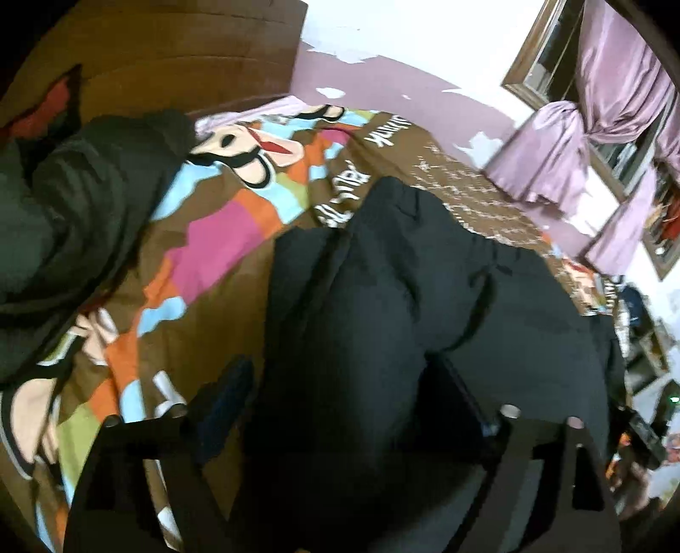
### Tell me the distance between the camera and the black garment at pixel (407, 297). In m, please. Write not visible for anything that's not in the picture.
0.124

